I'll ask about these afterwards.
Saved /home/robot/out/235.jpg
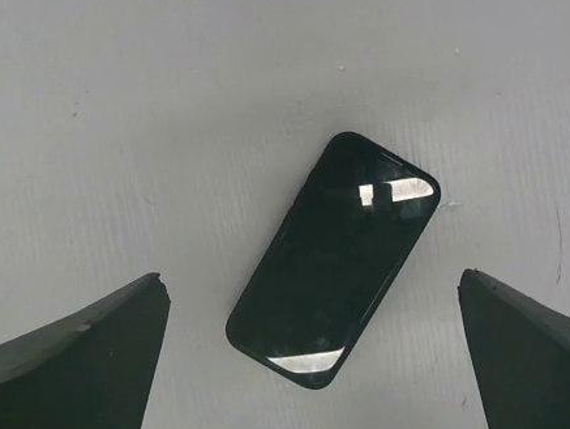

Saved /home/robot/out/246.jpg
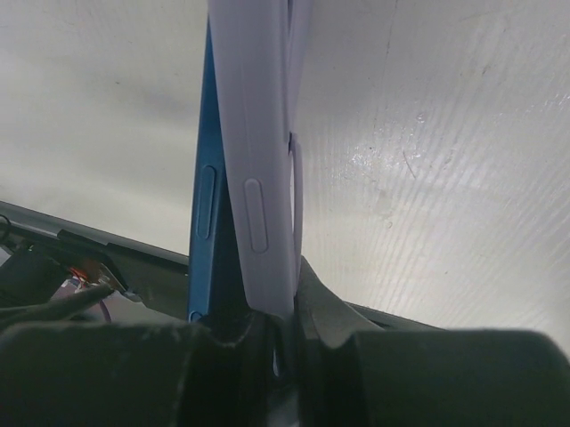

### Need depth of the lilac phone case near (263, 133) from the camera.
About 67 millimeters

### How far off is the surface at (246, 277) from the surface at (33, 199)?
About 339 millimeters

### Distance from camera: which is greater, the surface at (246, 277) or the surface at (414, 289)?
The surface at (414, 289)

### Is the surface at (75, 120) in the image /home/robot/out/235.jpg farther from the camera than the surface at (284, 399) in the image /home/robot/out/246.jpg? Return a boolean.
True

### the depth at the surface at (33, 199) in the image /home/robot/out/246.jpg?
About 327 millimeters

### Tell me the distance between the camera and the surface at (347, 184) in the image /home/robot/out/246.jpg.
About 177 millimeters

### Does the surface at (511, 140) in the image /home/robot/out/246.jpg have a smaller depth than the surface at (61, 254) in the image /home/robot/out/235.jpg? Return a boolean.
True

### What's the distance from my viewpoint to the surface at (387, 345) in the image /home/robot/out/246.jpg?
About 32 millimeters

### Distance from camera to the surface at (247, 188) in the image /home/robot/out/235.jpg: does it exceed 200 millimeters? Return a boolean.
True

